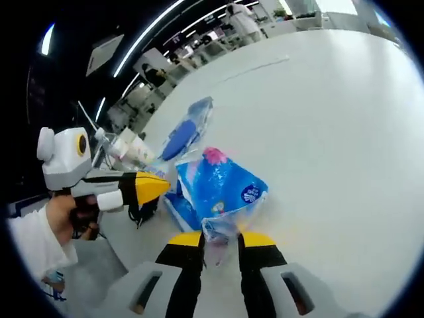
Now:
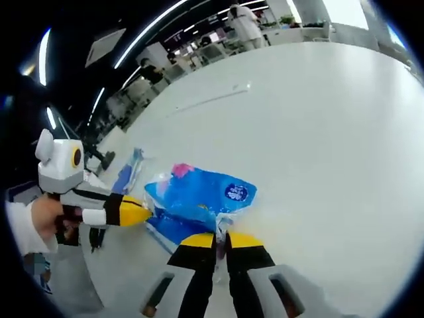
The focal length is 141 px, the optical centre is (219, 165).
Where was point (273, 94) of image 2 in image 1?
[309, 60]
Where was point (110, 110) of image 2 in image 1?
[113, 120]
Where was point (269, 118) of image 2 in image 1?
[316, 69]
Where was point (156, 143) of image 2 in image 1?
[215, 100]
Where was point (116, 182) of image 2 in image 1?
[168, 143]
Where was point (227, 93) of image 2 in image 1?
[270, 62]
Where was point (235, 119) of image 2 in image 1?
[292, 72]
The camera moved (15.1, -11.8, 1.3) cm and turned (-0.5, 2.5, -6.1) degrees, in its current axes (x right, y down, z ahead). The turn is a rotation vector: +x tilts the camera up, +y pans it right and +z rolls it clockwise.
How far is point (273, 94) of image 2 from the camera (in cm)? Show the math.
Match in image 1: (309, 60)
Lens distortion: too large to triangulate
Depth by eye: about 22.6 cm
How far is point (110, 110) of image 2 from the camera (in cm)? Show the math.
Match in image 1: (113, 120)
Lens distortion: too large to triangulate
Depth by eye: about 361.2 cm
